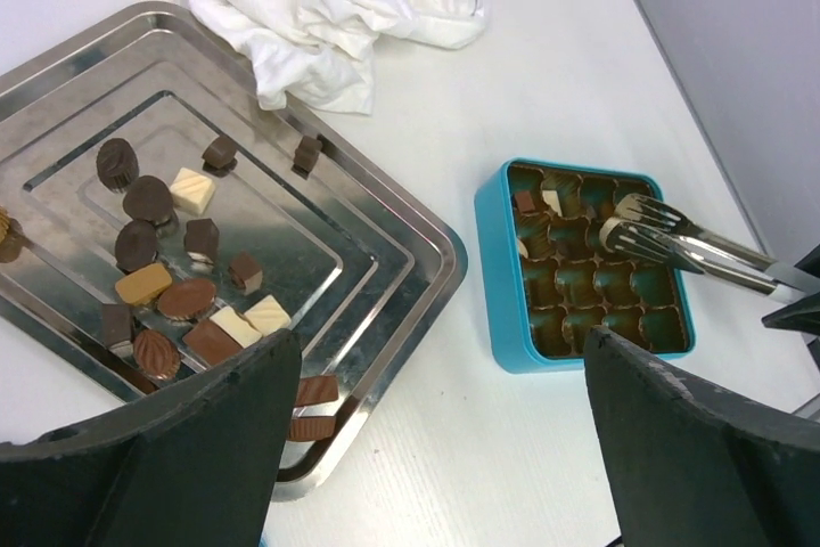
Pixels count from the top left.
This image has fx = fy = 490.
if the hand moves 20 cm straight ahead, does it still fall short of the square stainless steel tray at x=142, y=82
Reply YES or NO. YES
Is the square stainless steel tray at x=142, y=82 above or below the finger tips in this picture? above
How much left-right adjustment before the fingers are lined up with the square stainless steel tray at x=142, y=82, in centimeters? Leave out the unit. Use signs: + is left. +23.6
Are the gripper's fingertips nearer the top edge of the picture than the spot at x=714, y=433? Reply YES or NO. YES
